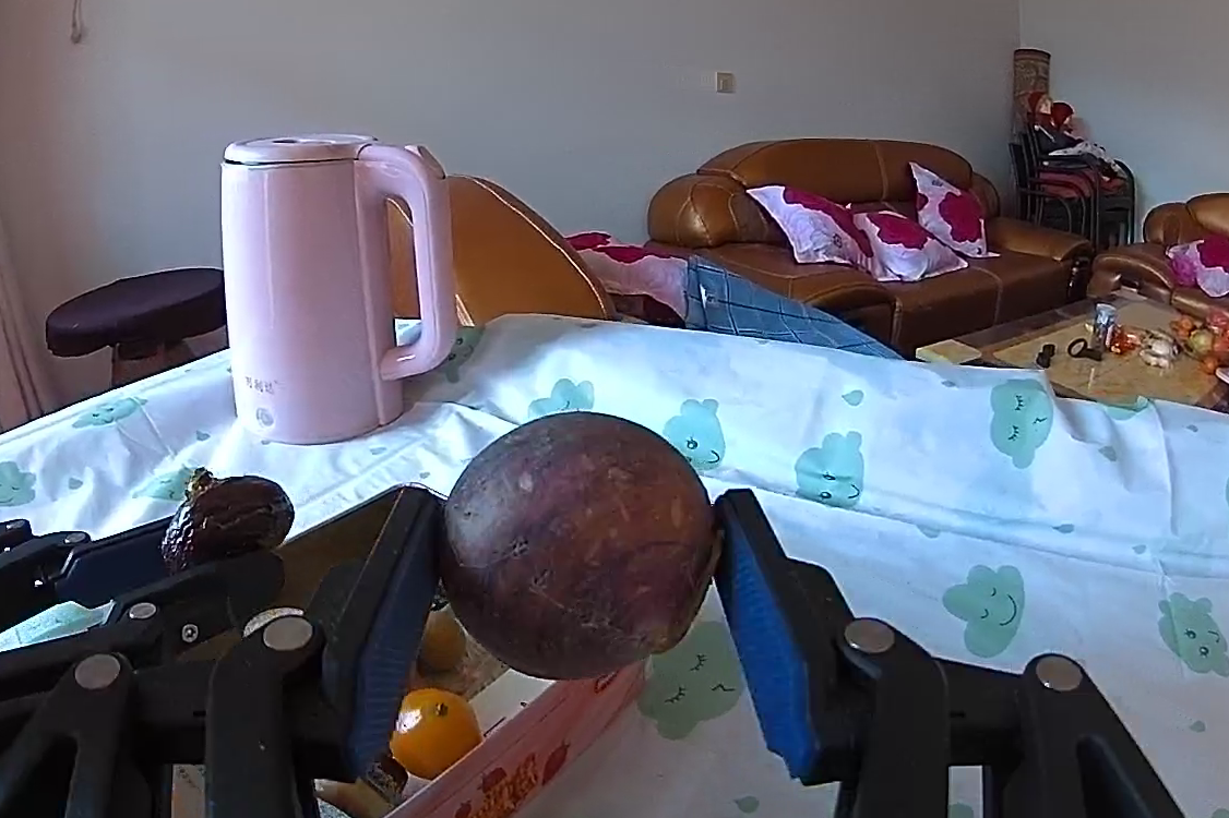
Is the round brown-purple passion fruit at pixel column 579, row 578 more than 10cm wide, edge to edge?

No.

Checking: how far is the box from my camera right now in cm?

17.3

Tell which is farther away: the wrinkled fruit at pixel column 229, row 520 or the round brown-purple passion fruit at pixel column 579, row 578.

wrinkled fruit

